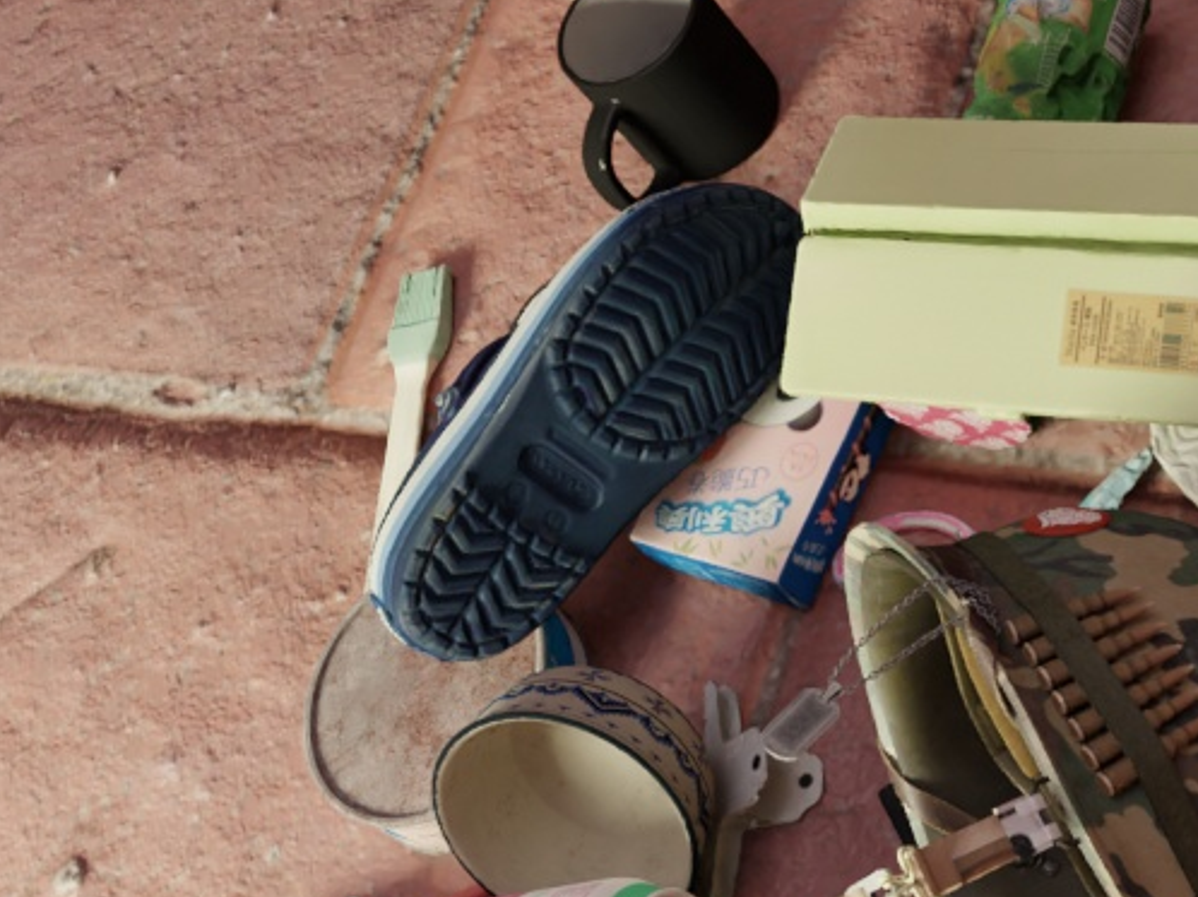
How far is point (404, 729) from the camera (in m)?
0.977
